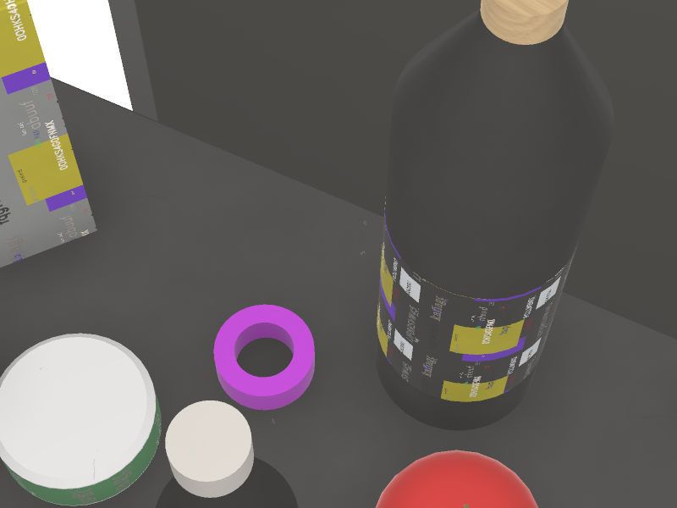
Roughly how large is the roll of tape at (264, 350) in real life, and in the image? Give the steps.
Real size ~ 5.6 cm
Endpoints: (264, 305), (264, 409)
Size in the image = 409 - 305 = 104 px
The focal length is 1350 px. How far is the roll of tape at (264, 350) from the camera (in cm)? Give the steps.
Depth = focal length * real size / size in the image = 1350 * 5.6 / 104 = 72.7 cm
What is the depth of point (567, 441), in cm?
71.5
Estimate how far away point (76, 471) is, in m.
0.669
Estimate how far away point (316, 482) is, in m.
0.704
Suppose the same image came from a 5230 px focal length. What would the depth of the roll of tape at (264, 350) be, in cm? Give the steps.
Depth = focal length * real size / size in the image = 5230 * 5.6 / 104 = 281.6 cm
